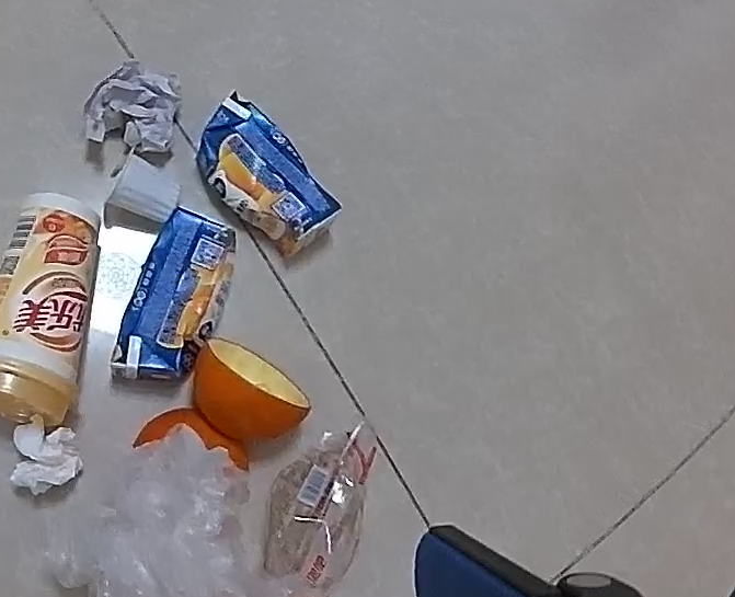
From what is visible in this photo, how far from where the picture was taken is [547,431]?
2.033 feet

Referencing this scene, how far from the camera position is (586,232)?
2.233 feet

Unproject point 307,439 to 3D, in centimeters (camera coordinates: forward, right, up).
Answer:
(55.3, -4.1, -9.9)

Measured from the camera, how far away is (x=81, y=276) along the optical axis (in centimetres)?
49.8

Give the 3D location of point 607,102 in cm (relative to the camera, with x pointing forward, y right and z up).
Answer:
(73.0, 23.6, 18.5)

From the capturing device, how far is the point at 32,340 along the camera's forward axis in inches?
18.10

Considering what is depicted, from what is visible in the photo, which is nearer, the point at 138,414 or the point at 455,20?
the point at 138,414

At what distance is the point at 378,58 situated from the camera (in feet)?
2.156

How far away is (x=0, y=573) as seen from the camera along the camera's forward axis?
18.21 inches

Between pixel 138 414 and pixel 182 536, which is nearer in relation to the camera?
pixel 182 536

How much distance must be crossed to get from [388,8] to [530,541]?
458 mm

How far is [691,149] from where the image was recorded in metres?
0.754

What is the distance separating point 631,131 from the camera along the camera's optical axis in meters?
0.731

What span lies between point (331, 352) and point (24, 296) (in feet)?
0.725

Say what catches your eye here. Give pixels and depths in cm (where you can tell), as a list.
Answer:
- tipped yellow bottle (32, 312): 46.6 cm
- clear wrapper (317, 504)
- small tissue wad (45, 457): 48.4 cm

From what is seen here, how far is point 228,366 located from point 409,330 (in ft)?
0.521

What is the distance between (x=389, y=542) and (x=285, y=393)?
0.139 metres

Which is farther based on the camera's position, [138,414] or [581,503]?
[581,503]
